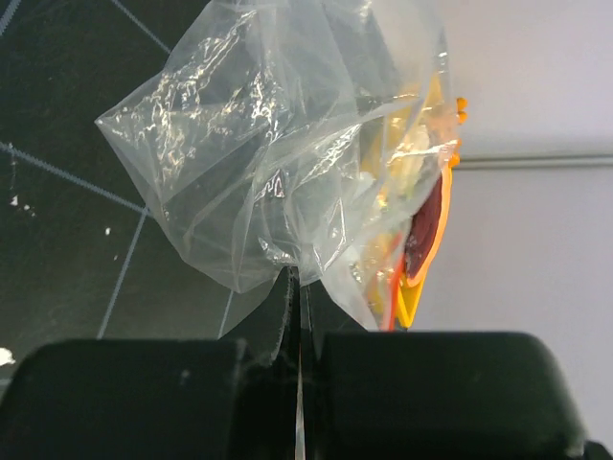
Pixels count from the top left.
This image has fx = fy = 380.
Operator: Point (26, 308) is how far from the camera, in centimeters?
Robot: 19.0 cm.
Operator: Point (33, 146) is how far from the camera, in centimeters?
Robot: 18.9 cm.
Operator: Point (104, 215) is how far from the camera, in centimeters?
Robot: 22.3 cm.
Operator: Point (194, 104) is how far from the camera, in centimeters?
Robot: 20.1 cm.
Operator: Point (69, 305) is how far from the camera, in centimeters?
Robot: 20.9 cm.
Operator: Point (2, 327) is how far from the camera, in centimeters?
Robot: 18.2 cm.
